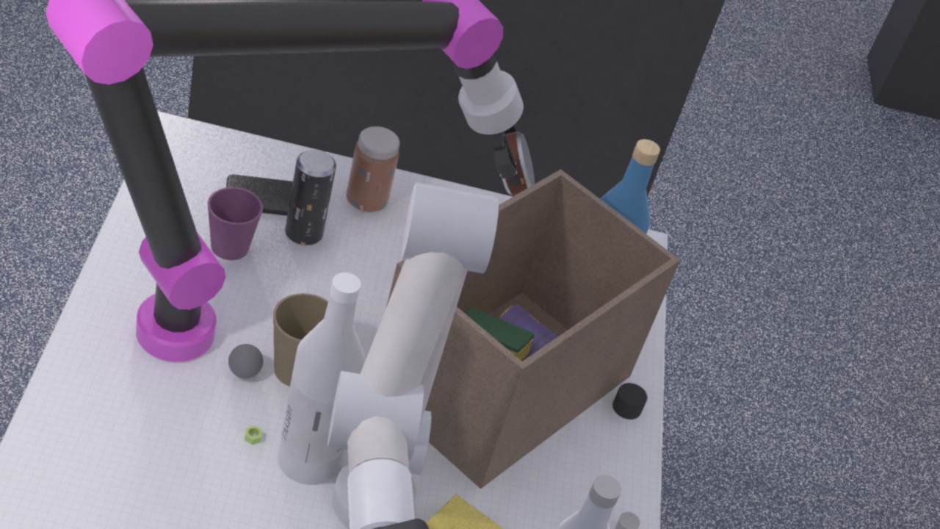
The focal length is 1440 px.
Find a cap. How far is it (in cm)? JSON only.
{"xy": [629, 401], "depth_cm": 185.2}
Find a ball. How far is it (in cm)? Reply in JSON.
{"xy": [245, 361], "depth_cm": 175.3}
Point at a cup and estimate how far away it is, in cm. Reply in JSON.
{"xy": [233, 221], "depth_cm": 194.1}
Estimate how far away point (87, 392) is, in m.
1.72
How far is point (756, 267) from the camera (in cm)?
325.6
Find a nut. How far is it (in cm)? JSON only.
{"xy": [253, 438], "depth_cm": 170.6}
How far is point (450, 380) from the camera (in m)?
1.69
